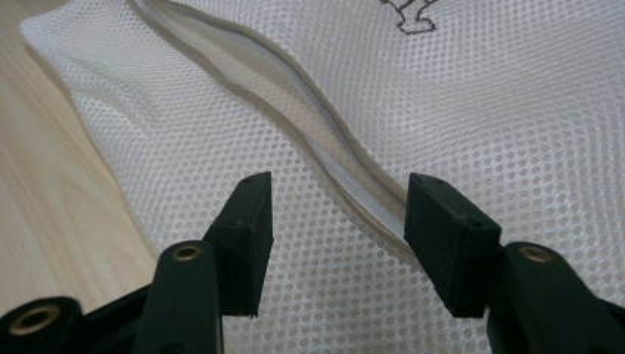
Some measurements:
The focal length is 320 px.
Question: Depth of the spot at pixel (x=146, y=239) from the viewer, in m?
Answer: 0.136 m

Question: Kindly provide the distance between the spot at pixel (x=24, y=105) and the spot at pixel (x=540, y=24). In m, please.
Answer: 0.290 m

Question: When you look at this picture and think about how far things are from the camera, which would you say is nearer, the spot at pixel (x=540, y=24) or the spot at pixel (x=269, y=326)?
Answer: the spot at pixel (x=269, y=326)

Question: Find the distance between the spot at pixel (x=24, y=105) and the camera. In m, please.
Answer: 0.185 m

